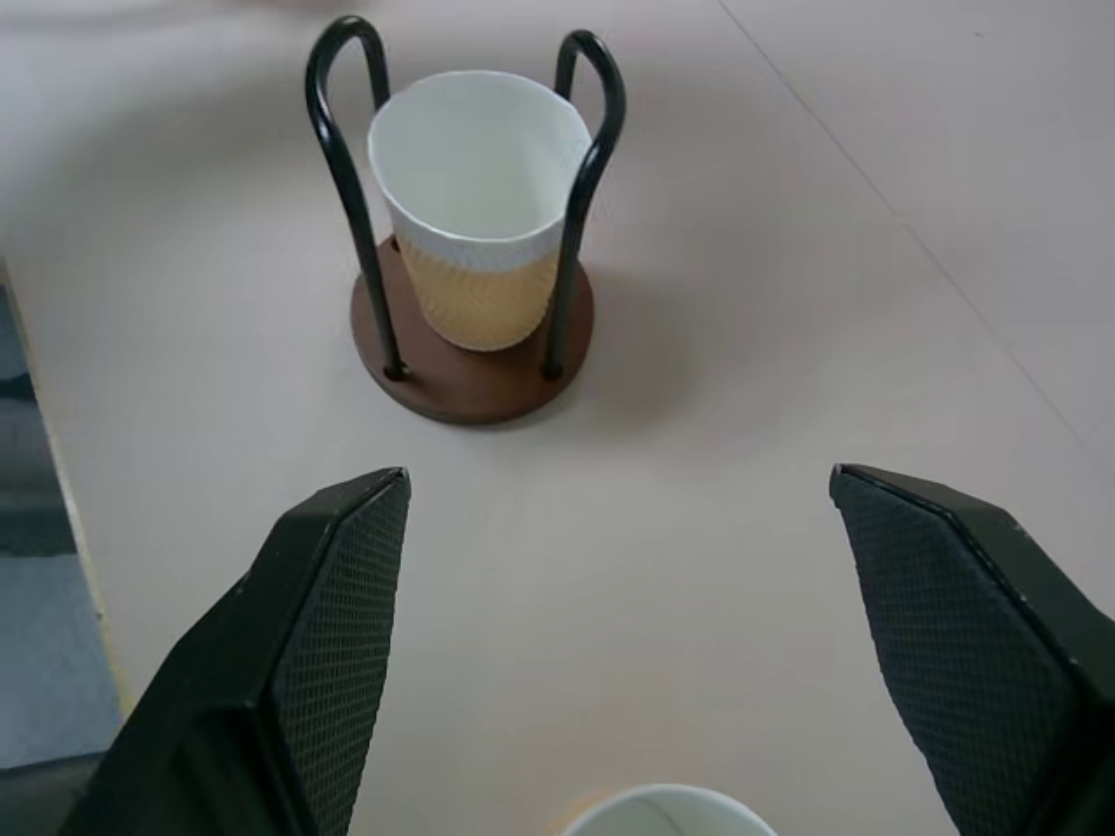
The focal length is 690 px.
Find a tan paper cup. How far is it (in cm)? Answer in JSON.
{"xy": [478, 152], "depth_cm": 25.3}
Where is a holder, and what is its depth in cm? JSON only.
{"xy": [450, 384], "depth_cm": 28.2}
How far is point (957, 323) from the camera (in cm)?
32.8
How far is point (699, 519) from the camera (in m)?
0.28
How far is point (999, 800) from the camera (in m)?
0.07
